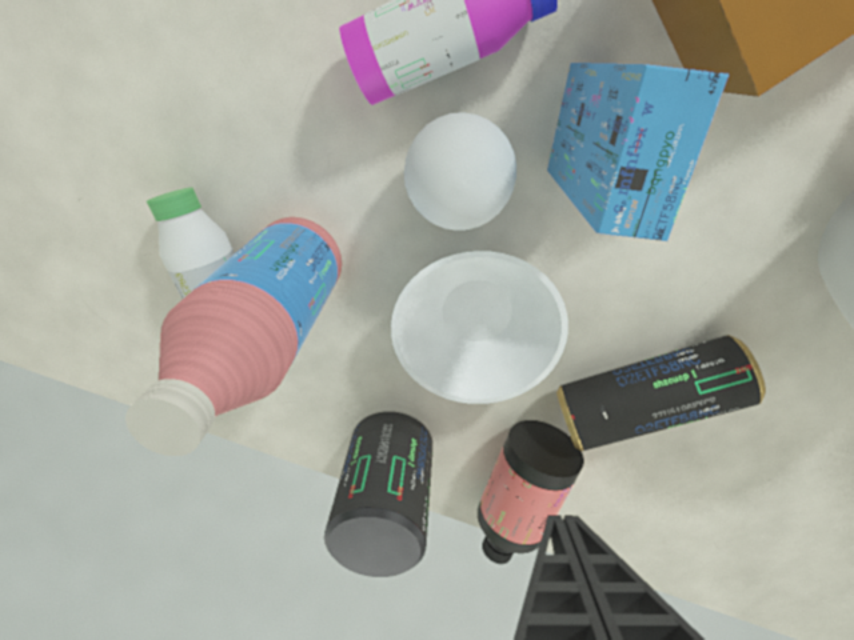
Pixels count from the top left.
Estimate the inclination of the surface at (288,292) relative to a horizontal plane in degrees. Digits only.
90

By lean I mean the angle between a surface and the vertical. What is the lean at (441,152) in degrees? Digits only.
54

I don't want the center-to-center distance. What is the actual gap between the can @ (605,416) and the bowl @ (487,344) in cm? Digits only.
3

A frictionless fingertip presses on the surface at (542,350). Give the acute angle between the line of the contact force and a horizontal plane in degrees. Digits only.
41

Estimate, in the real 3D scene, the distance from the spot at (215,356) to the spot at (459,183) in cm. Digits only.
15

